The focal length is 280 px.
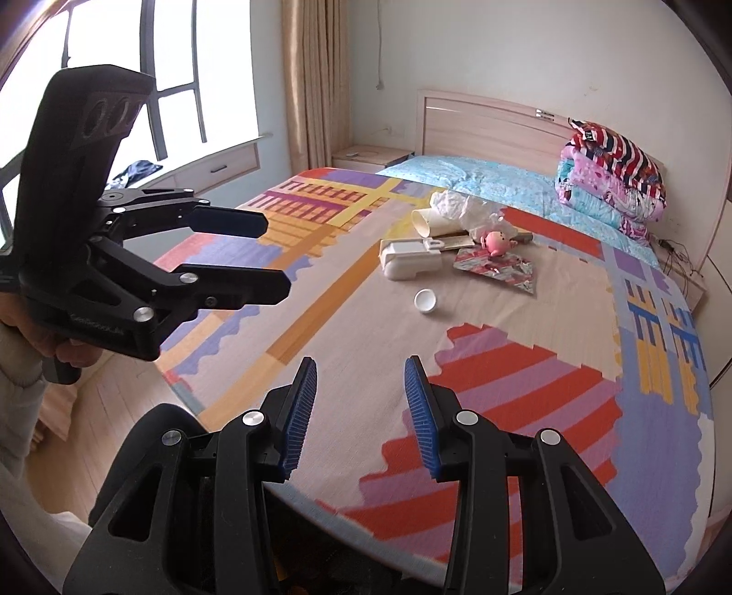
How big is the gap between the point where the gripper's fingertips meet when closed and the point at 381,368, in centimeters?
8.2

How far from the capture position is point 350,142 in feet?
6.72

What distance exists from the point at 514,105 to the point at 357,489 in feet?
6.51

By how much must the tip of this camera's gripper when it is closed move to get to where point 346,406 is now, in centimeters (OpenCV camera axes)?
(-1.4, 3.9, 5.8)

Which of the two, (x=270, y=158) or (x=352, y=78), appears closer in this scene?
(x=270, y=158)

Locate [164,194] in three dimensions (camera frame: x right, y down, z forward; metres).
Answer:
(-0.135, -0.070, 0.143)

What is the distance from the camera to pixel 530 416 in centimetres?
16.7

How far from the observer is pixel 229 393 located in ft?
0.63

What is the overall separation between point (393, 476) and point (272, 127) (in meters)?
1.87

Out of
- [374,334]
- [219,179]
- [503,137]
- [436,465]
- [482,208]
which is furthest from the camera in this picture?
[503,137]

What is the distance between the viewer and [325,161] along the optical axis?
70.33 inches

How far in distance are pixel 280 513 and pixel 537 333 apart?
249 mm

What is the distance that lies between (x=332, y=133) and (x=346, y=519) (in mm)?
2150

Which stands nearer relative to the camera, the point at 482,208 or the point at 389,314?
the point at 389,314

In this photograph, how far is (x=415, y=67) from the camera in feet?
4.80

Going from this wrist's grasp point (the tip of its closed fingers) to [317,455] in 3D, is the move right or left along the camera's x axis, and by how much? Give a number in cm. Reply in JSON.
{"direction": "left", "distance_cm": 3.2}

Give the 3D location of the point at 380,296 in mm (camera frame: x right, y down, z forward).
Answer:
(14, -3, 268)

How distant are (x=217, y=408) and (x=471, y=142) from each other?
6.587ft

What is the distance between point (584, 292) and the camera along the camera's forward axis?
25.5 cm

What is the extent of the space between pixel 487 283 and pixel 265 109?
5.683ft

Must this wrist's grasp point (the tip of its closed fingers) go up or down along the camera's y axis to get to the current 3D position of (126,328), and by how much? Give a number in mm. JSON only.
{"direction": "up", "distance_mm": 27}

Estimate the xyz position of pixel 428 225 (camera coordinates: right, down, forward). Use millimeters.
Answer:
(74, -86, 315)

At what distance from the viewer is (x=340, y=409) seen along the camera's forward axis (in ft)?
0.61

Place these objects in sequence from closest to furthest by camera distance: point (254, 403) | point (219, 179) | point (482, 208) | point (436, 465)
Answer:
point (436, 465), point (254, 403), point (482, 208), point (219, 179)

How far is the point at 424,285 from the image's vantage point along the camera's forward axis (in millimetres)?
276

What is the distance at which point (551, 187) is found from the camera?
130.6 centimetres
